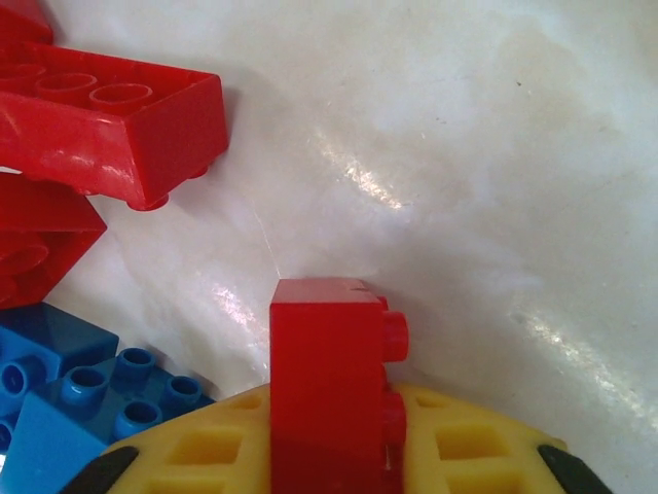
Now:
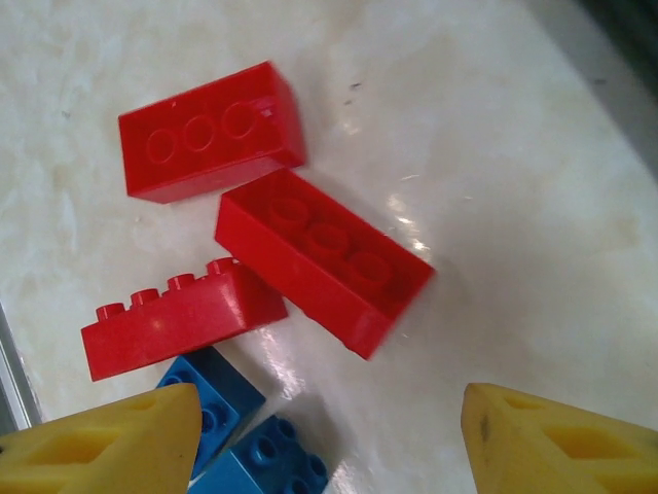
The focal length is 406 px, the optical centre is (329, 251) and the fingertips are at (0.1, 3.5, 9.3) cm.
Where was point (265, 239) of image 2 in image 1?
out of view
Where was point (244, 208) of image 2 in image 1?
out of view
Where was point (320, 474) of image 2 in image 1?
[189, 393]
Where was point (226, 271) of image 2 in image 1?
out of view
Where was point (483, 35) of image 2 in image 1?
out of view
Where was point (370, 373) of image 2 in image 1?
[211, 250]
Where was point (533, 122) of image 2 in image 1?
out of view
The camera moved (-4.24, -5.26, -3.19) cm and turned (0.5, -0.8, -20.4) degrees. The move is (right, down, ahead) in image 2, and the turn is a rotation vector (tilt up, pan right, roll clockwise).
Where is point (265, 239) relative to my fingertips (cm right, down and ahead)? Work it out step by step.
Match in image 1: out of view, so can't triangulate
Depth by eye ≈ 11.9 cm
Right of the camera = (x − centre x) × depth / focal length = (265 − 329) × 11.9 / 406 = -1.9 cm
Down from the camera = (y − centre y) × depth / focal length = (239 − 251) × 11.9 / 406 = -0.4 cm
Offset = (right, down, depth) − fingertips = (-1.9, -0.4, 11.9) − (0.1, 3.5, 9.3) = (-2.0, -3.9, 2.6) cm
If I closed now, would that point be between the fingertips? no
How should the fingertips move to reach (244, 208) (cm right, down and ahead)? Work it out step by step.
Match in image 1: out of view, so can't triangulate
Depth by eye ≈ 12.1 cm
Right of the camera = (x − centre x) × depth / focal length = (244 − 329) × 12.1 / 406 = -2.5 cm
Down from the camera = (y − centre y) × depth / focal length = (208 − 251) × 12.1 / 406 = -1.3 cm
Offset = (right, down, depth) − fingertips = (-2.5, -1.3, 12.1) − (0.1, 3.5, 9.3) = (-2.6, -4.8, 2.8) cm
If I closed now, would that point be between the fingertips? no
